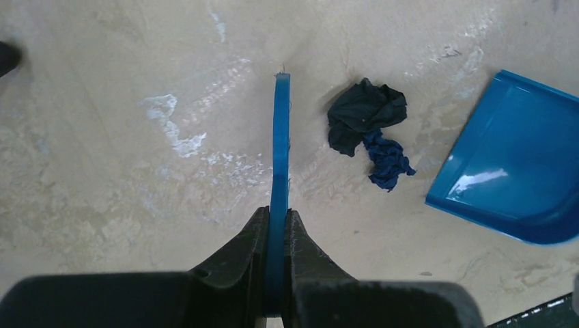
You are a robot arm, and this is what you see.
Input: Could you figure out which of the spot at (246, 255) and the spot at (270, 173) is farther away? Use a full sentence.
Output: Measured from the camera, the farther of the spot at (246, 255) and the spot at (270, 173) is the spot at (270, 173).
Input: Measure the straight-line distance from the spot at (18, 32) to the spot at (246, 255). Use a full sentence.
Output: As the crow flies, the spot at (18, 32) to the spot at (246, 255) is 0.252 meters.
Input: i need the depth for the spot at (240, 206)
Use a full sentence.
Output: The range from the camera to the spot at (240, 206) is 0.283 meters.
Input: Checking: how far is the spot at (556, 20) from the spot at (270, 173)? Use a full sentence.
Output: Taking depth into account, the spot at (556, 20) and the spot at (270, 173) are 0.244 meters apart.
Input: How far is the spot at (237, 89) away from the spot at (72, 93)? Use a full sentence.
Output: In the real scene, the spot at (237, 89) and the spot at (72, 93) are separated by 0.132 meters, point to point.
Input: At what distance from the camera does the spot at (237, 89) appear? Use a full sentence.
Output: In this image, the depth of the spot at (237, 89) is roughly 0.230 meters.
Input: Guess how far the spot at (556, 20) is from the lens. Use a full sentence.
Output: From where the picture was taken, the spot at (556, 20) is about 0.209 meters away.
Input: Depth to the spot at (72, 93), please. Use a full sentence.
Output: The distance between the lens and the spot at (72, 93) is 0.229 meters.
